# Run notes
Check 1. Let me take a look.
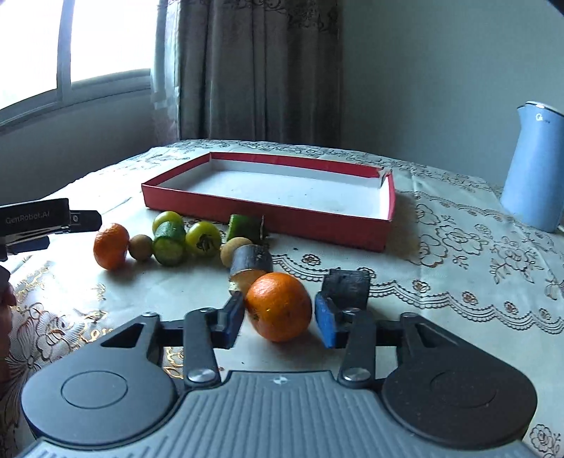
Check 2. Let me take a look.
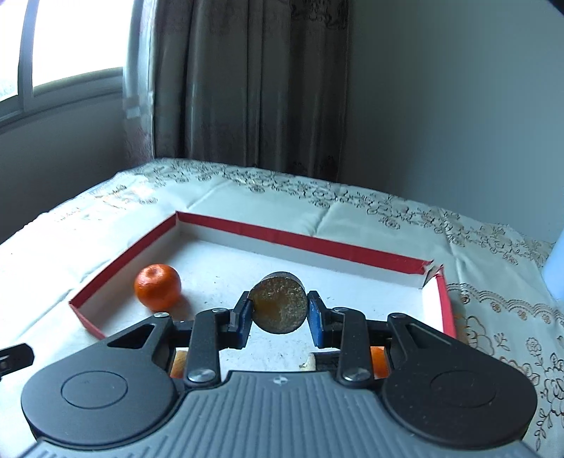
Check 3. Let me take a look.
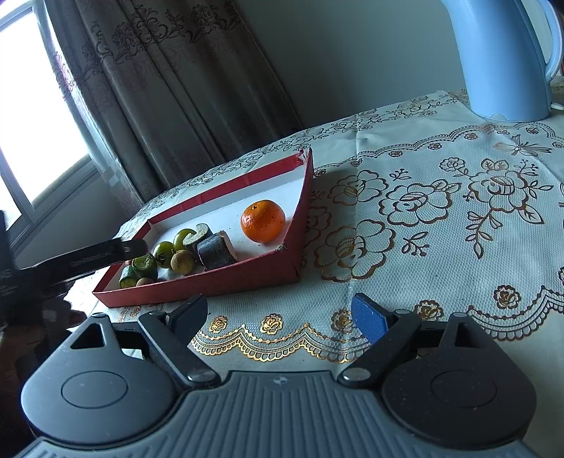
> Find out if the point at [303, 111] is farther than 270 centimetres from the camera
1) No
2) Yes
1)
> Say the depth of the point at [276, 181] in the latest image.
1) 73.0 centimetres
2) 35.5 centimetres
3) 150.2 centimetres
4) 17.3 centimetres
2)
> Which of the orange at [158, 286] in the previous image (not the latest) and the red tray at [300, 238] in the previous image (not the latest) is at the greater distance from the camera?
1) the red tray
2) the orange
1)
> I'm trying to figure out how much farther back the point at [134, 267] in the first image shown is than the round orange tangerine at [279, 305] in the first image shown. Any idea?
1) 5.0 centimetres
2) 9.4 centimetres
2)
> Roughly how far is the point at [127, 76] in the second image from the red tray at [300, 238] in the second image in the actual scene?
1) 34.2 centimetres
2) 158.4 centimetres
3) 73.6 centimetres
3)
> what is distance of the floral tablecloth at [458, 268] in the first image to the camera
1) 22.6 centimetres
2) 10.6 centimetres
1)
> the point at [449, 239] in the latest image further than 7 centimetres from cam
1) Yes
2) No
1)
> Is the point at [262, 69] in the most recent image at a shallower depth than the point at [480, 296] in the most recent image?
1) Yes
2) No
2)
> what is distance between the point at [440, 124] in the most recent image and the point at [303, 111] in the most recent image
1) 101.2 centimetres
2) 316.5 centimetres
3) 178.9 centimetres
1)
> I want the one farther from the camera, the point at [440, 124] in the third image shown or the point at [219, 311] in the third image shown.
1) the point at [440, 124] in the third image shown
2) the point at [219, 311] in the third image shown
1)
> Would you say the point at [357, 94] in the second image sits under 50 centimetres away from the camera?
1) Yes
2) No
2)
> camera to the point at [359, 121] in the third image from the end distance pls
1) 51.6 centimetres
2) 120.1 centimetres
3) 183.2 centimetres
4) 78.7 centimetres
2)
